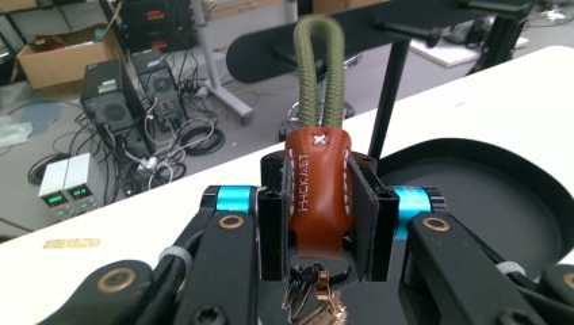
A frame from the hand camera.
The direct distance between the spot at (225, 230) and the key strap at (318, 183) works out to 34 mm.
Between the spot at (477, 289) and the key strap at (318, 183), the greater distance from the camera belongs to the key strap at (318, 183).
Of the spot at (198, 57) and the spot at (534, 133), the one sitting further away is the spot at (198, 57).
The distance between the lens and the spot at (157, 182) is 1316 mm.
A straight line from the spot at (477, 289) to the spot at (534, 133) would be 428 mm long.
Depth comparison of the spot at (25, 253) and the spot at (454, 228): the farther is the spot at (25, 253).
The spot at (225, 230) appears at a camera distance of 68 mm.
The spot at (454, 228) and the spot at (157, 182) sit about 1396 mm from each other.
